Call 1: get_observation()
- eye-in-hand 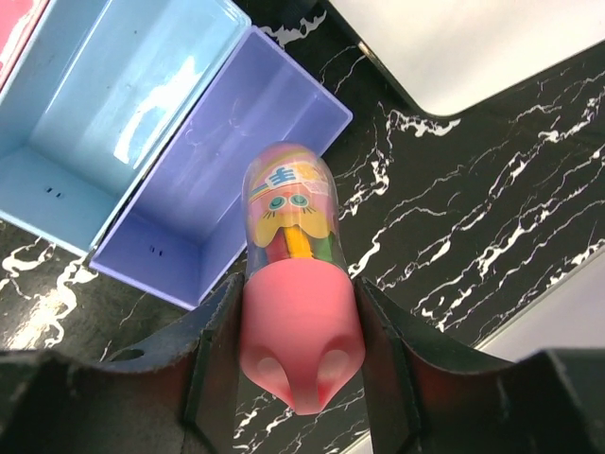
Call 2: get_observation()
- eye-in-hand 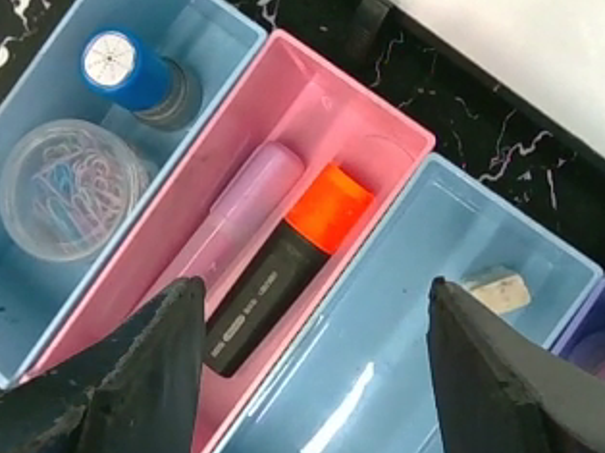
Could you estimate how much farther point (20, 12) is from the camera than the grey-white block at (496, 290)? ~9.9 centimeters
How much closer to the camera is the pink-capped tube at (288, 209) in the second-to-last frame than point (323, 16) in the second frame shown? 20.2 centimeters
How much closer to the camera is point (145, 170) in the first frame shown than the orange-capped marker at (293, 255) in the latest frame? 12.2 centimeters
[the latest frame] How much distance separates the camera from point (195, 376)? ~14.3 centimeters
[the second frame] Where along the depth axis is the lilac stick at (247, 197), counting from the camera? ~33.1 centimeters
